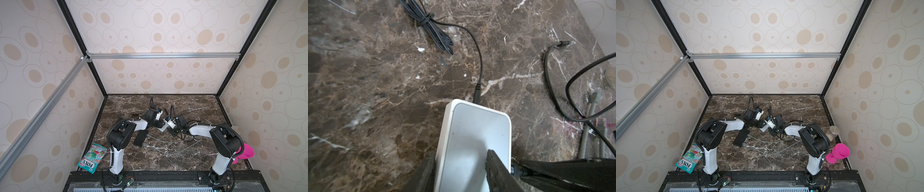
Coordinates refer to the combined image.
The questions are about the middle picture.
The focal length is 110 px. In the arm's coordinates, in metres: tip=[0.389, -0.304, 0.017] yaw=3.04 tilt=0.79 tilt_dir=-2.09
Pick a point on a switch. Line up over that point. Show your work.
Switch: pixel (474, 130)
Going straight down, the gripper lands at: (459, 158)
Offset right in the image: about 0.012 m
Offset up in the image: about 0.022 m
Image right, in the arm's axes = (cos(yaw), sin(yaw)) = (cos(3.04), sin(3.04)) = (-0.995, 0.101)
Image up, in the arm's axes = (-sin(yaw), cos(yaw)) = (-0.101, -0.995)
Move = offset right * image right + offset up * image up = 0.012 * (-0.995, 0.101) + 0.022 * (-0.101, -0.995) = (-0.014, -0.021) m
Goal = tip + move = (0.389, -0.304) + (-0.014, -0.021) = (0.375, -0.325) m
Length of the move = sqrt((-0.014)^2 + (-0.021)^2) = 0.025 m
Already lined up (within 0.02 m)? 0.025 >= 0.02, so no
